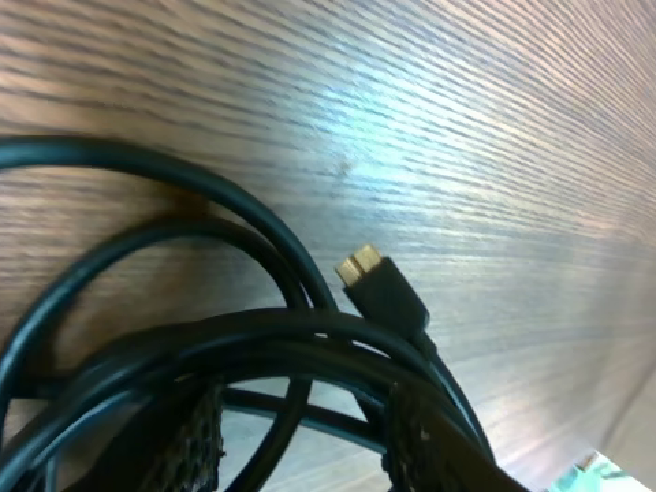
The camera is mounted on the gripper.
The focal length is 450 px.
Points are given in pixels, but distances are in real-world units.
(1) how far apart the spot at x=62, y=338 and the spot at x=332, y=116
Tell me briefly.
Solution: I get 9cm.
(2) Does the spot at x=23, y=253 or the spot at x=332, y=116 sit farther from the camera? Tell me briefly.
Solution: The spot at x=332, y=116 lies farther out.
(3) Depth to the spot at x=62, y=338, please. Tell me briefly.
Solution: Roughly 10cm from the viewpoint.
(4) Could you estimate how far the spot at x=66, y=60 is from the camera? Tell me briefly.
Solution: Maybe 8cm.
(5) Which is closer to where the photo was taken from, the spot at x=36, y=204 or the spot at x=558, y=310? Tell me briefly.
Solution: It's the spot at x=36, y=204.
